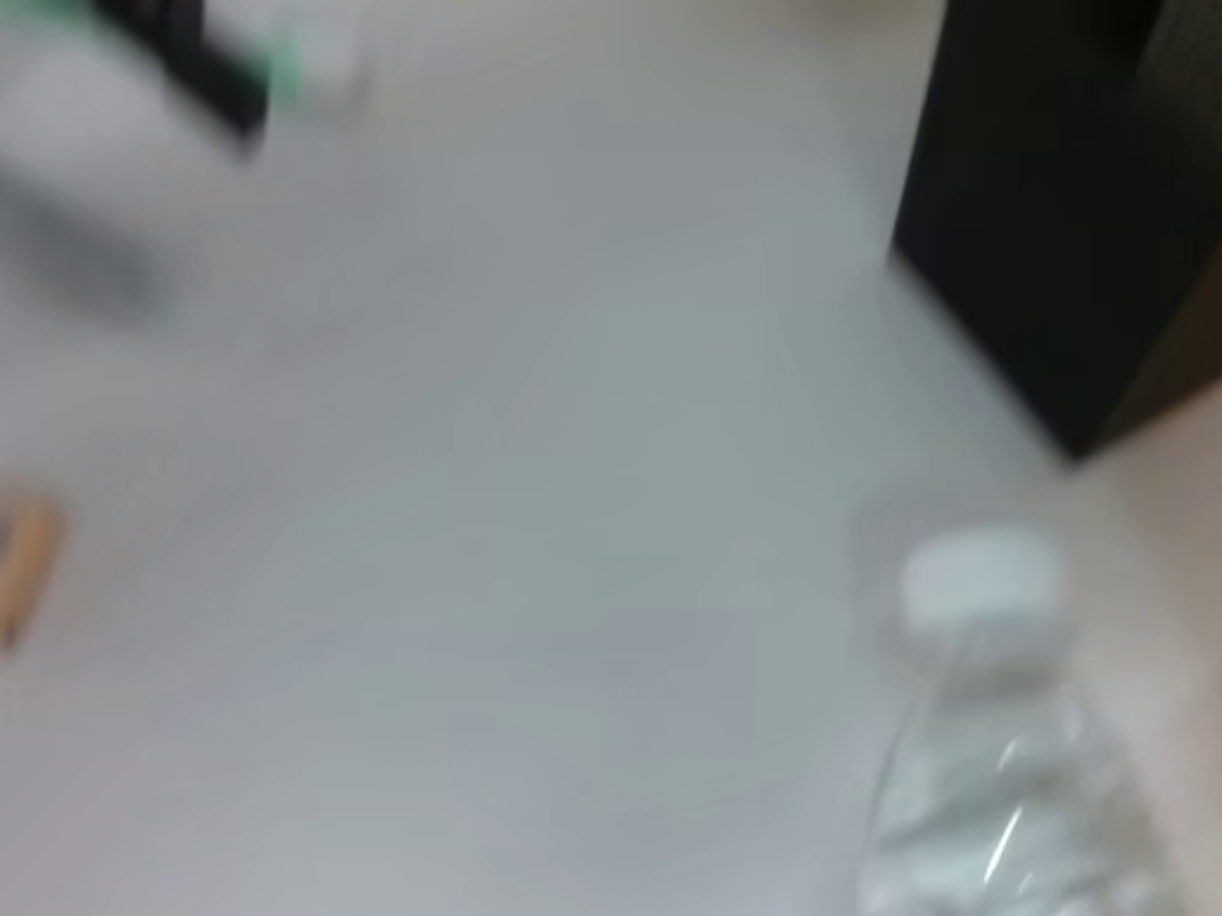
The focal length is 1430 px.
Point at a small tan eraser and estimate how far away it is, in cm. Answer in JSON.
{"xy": [27, 516], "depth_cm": 30.3}
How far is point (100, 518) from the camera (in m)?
0.308
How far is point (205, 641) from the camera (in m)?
0.300
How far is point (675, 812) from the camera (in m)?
0.292
